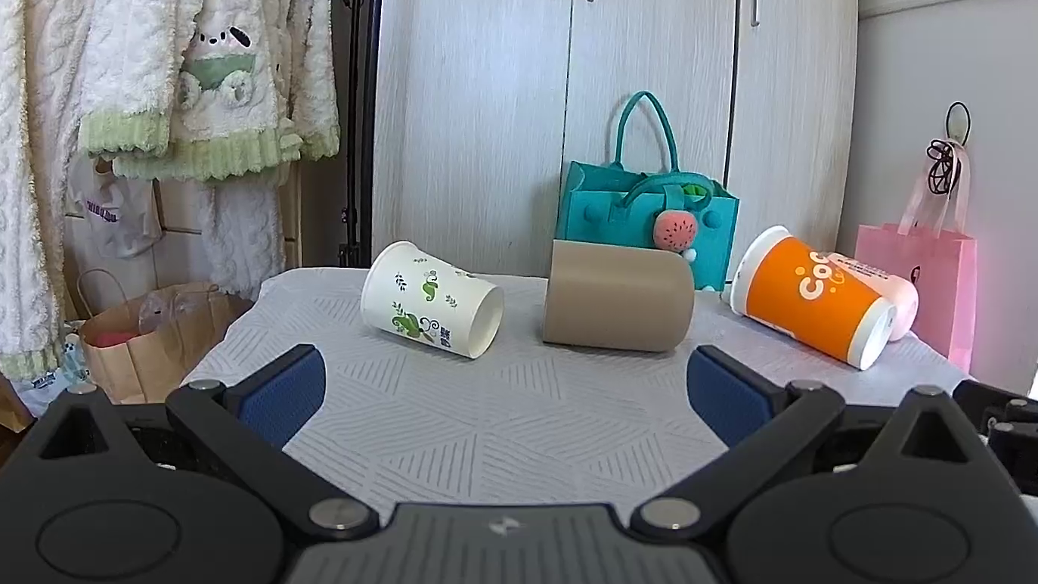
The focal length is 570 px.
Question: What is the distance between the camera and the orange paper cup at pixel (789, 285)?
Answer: 0.409 m

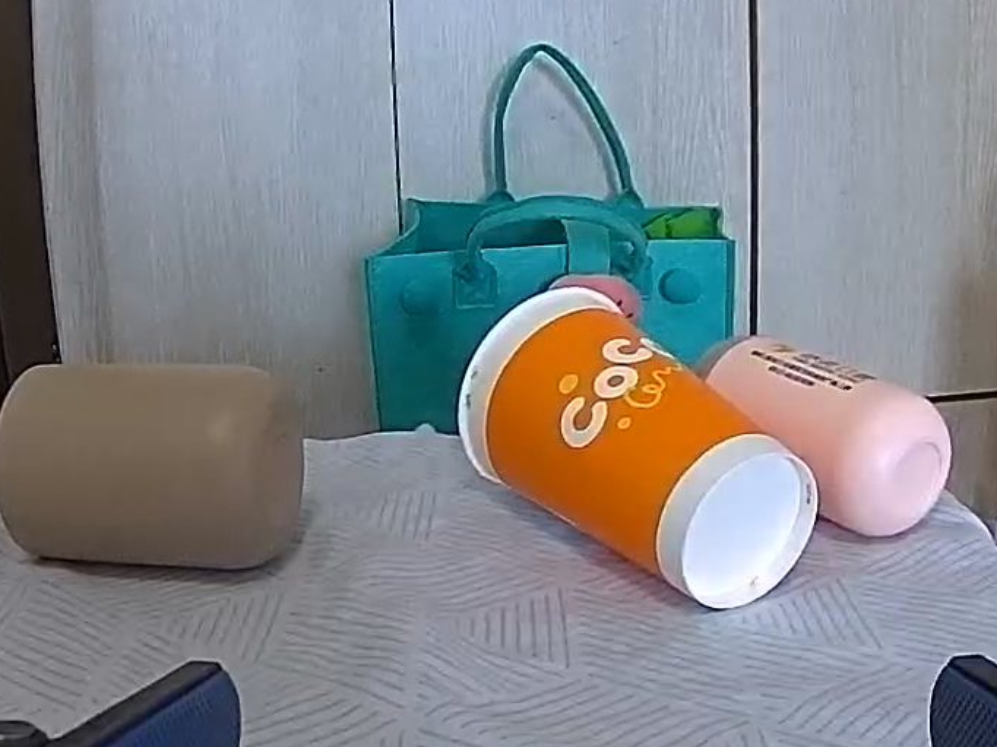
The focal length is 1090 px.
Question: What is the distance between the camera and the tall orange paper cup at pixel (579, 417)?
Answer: 0.385 m

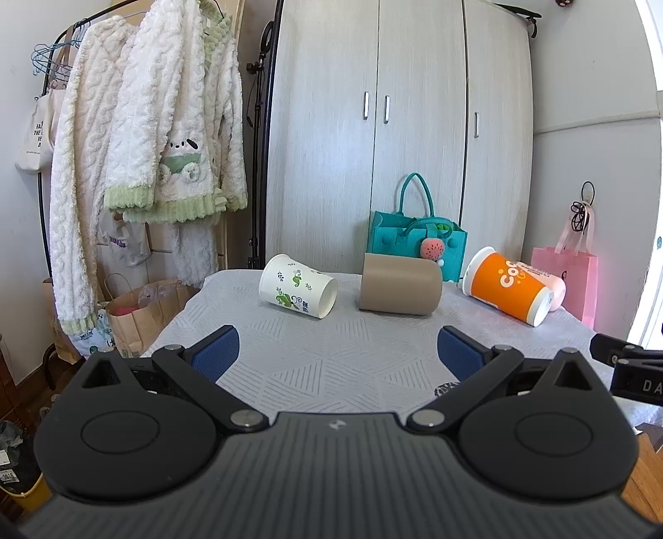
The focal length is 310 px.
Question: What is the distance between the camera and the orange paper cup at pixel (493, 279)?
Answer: 0.410 m

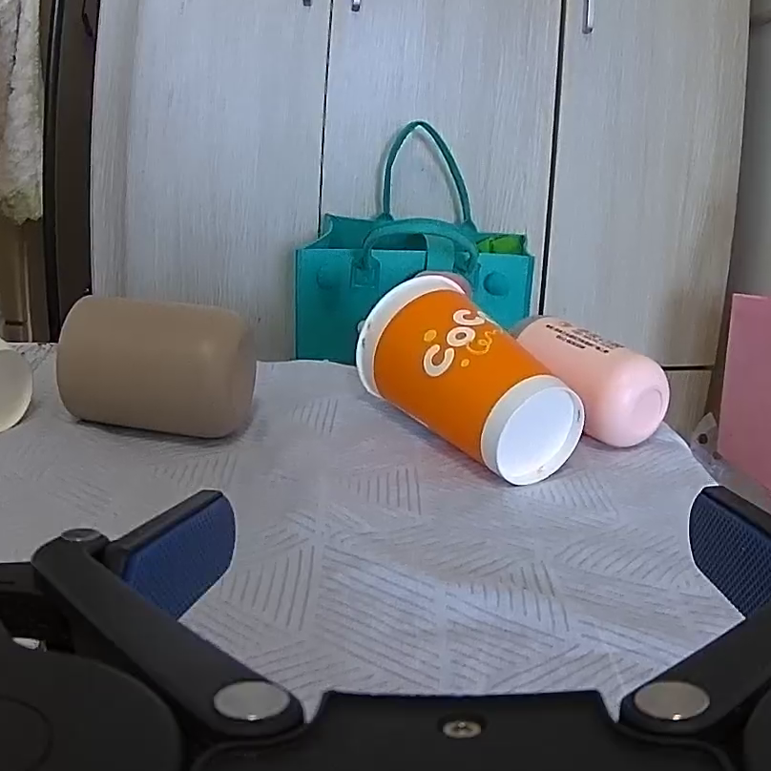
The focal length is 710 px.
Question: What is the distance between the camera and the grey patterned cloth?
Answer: 0.281 m

